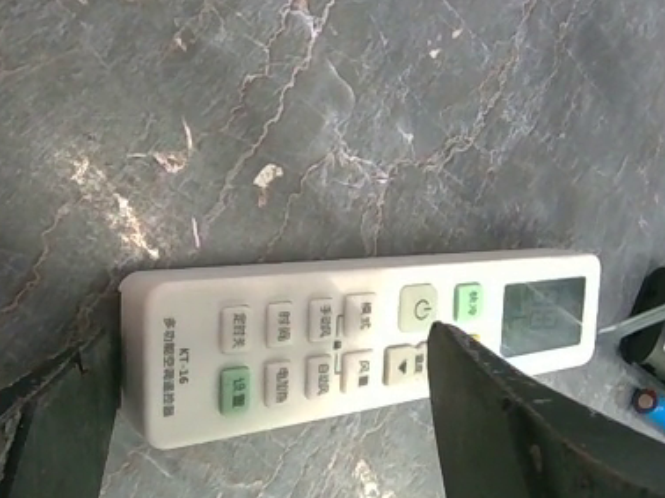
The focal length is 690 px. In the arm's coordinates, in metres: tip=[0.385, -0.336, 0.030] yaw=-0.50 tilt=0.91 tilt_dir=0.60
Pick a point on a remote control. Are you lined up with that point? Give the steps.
Remote control: at (243, 347)
Where the gripper would land if lowered vertically: (262, 339)
Error right in the image ≈ -0.004 m
Error up in the image ≈ -0.001 m
Image right, in the arm's axes = (cos(yaw), sin(yaw)) = (cos(-0.50), sin(-0.50)) = (0.878, -0.479)
Image up, in the arm's axes = (-sin(yaw), cos(yaw)) = (0.479, 0.878)
Move = error right × image right + error up × image up = -0.004 × (0.878, -0.479) + (-0.001) × (0.479, 0.878) = (-0.004, 0.001) m
Goal = tip + move = (0.385, -0.336) + (-0.004, 0.001) = (0.381, -0.335) m
Distance to move = √((-0.004)² + 0.001²) = 0.004 m
Lined up (within 0.02 m)? 0.004 < 0.02, so yes
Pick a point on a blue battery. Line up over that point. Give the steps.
Blue battery: at (650, 403)
Where the gripper would land if lowered vertically: (262, 339)
Error right in the image ≈ 0.178 m
Error up in the image ≈ -0.049 m
Image right, in the arm's axes = (cos(yaw), sin(yaw)) = (cos(-0.50), sin(-0.50)) = (0.878, -0.479)
Image up, in the arm's axes = (-sin(yaw), cos(yaw)) = (0.479, 0.878)
Move = error right × image right + error up × image up = 0.178 × (0.878, -0.479) + (-0.049) × (0.479, 0.878) = (0.133, -0.128) m
Goal = tip + move = (0.385, -0.336) + (0.133, -0.128) = (0.518, -0.464) m
Distance to move = √(0.133² + (-0.128)²) = 0.185 m
Lined up already (within 0.02 m)? 0.185 ≥ 0.02, so no
